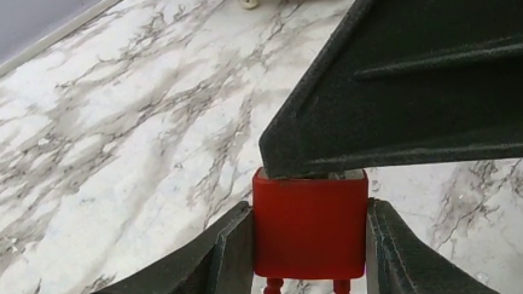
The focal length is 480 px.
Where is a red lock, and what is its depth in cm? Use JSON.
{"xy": [308, 219], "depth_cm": 13.3}
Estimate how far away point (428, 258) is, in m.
0.097
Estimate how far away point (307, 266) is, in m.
0.136
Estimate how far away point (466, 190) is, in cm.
34.9
